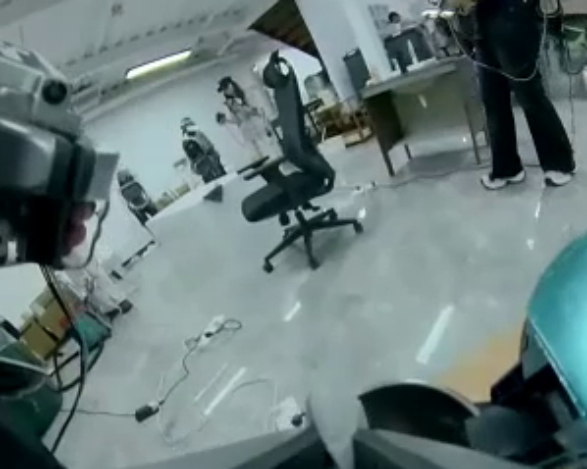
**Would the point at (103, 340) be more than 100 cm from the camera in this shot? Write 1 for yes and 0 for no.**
1

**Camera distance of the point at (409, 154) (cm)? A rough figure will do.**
282

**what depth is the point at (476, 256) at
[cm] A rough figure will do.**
116

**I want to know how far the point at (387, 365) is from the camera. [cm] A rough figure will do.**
92

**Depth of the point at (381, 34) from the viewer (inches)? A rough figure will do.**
159

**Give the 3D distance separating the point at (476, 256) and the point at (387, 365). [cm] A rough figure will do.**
66

